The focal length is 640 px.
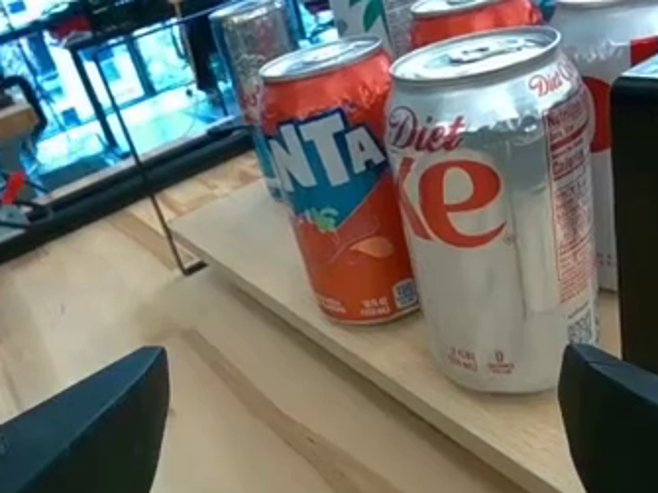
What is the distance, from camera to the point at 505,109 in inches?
7.55

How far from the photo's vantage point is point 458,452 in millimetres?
290

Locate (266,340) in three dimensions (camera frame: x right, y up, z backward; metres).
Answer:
(-0.040, -0.060, -0.410)

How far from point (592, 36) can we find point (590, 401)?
0.166 m

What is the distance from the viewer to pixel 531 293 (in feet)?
0.727

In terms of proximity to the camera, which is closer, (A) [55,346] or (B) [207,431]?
(B) [207,431]

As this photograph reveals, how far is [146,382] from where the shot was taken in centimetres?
9.3

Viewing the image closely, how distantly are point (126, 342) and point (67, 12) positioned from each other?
8.766 feet

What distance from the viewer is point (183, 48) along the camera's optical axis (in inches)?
118.29

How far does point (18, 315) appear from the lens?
0.537m

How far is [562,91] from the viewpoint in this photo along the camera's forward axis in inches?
7.71

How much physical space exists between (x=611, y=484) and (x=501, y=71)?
0.128 meters

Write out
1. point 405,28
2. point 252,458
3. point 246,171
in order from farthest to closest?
point 246,171
point 405,28
point 252,458

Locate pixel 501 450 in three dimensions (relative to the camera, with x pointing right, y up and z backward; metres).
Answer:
(0.062, -0.073, -0.230)

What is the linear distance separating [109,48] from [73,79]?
8.47 inches

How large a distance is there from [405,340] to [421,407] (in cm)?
4.2

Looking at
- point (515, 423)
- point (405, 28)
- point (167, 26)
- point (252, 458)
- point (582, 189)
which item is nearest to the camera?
point (582, 189)

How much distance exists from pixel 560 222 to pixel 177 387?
10.25 inches

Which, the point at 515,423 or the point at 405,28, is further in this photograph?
the point at 405,28

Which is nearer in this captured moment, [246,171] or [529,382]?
[529,382]

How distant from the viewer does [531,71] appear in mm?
194

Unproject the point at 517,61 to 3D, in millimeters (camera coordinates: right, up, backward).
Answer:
(55, 54, -192)

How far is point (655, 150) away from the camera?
0.153 meters
